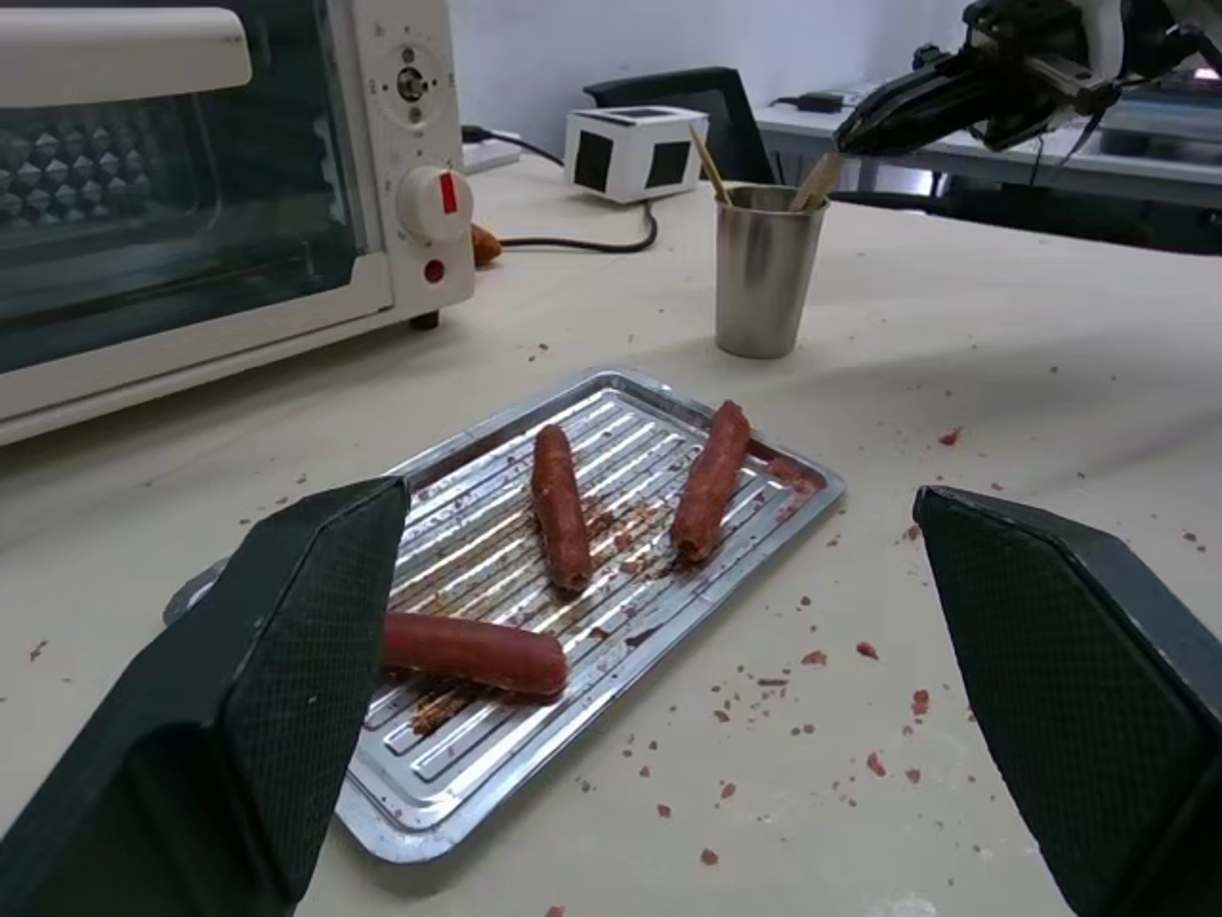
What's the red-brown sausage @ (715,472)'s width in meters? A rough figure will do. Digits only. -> 0.02
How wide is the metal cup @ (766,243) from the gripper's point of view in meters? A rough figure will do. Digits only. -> 0.05
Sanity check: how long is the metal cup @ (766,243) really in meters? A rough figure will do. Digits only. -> 0.10
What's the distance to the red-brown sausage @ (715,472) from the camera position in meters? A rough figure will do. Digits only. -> 0.30
